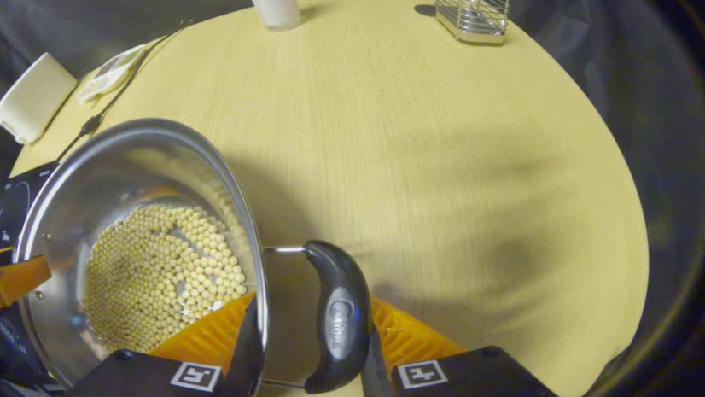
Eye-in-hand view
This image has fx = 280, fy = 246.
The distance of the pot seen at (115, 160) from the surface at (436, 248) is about 10.3 inches.
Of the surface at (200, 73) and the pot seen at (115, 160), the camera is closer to the pot seen at (115, 160).
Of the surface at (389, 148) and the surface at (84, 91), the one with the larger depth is the surface at (84, 91).
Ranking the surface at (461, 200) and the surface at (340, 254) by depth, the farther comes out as the surface at (461, 200).
